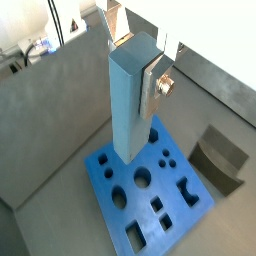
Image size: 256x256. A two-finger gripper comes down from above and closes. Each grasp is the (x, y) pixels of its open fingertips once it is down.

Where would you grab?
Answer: [[208, 181], [226, 170]]

